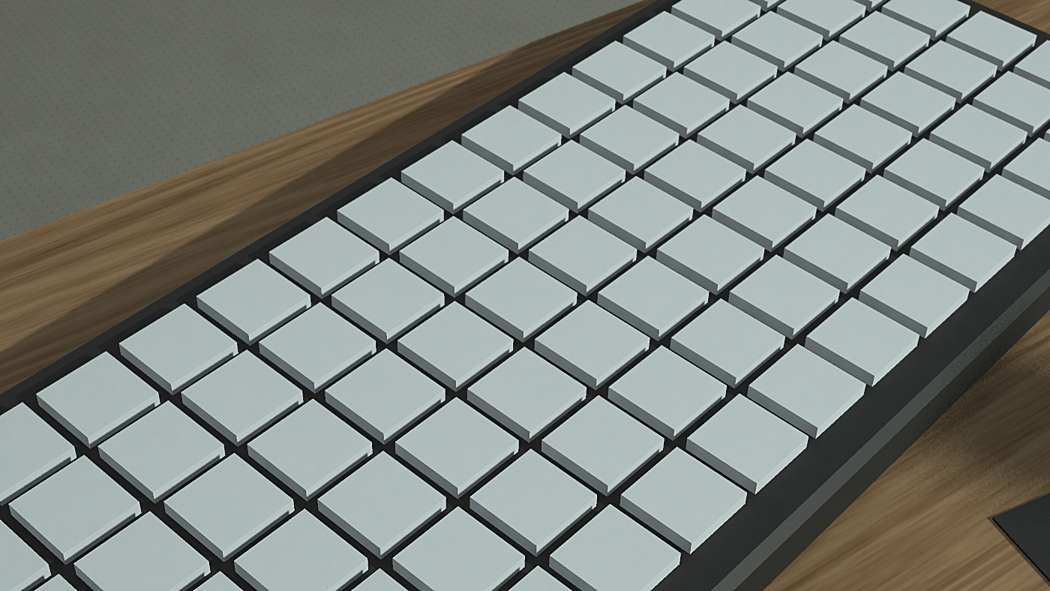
distance camera point x=160, y=74
[m] Use a full sentence. Answer: In camera coordinates, point x=160, y=74 has a depth of 1.627 m.
distance camera point x=487, y=247
[m] Use a full sentence. Answer: In camera coordinates, point x=487, y=247 has a depth of 0.339 m.
distance camera point x=554, y=46
[m] Use a full sentence. Answer: In camera coordinates, point x=554, y=46 has a depth of 0.426 m.
distance camera point x=580, y=64
[m] Use a full sentence. Answer: In camera coordinates, point x=580, y=64 has a depth of 0.390 m.
